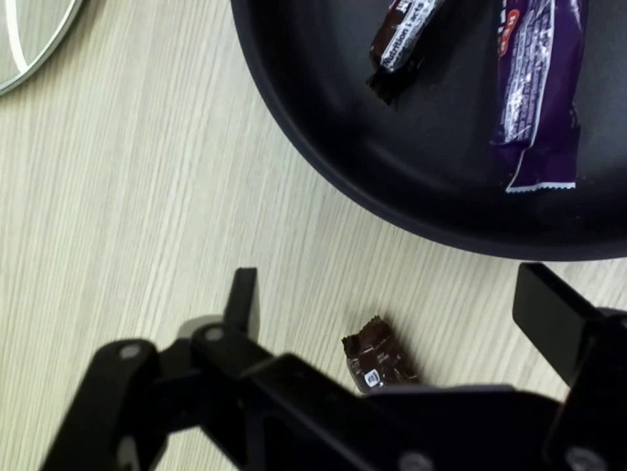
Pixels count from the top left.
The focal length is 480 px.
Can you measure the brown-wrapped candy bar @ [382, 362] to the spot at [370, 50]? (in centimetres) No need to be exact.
17 cm.
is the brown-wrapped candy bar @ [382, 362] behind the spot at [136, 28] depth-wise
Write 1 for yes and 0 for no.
0
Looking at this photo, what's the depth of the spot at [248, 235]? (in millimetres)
304 mm.
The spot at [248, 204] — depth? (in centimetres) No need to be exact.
30 cm.
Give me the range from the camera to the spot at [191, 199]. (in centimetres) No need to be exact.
31 cm.
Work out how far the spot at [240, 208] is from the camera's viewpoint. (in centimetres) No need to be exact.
30 cm.
